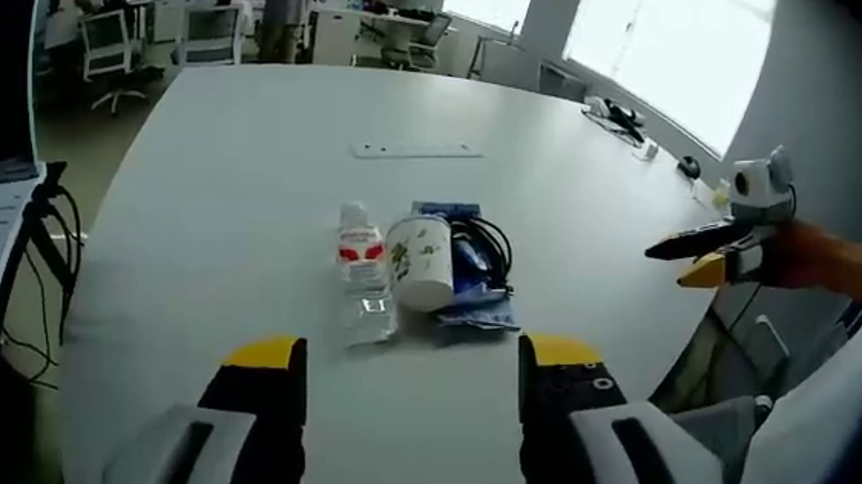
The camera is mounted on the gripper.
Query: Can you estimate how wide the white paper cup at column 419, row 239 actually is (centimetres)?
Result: 5.9
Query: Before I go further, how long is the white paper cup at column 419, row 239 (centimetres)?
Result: 9.6
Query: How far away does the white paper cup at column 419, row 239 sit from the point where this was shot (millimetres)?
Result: 314
